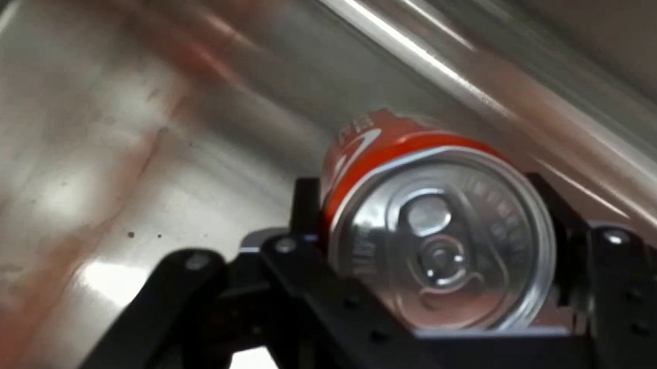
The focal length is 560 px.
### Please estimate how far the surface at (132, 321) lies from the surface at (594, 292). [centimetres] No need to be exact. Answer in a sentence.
The 3D distance between the surface at (132, 321) and the surface at (594, 292) comes to 8 centimetres.

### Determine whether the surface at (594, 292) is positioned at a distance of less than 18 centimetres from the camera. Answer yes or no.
Yes

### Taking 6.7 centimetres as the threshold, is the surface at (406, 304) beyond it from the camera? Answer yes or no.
Yes

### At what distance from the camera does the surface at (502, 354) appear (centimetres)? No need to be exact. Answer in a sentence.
The range from the camera to the surface at (502, 354) is 10 centimetres.

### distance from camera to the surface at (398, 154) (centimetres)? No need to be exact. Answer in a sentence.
The depth of the surface at (398, 154) is 15 centimetres.

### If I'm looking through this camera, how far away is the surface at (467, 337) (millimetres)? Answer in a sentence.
Seen from the camera, the surface at (467, 337) lies at a depth of 99 millimetres.

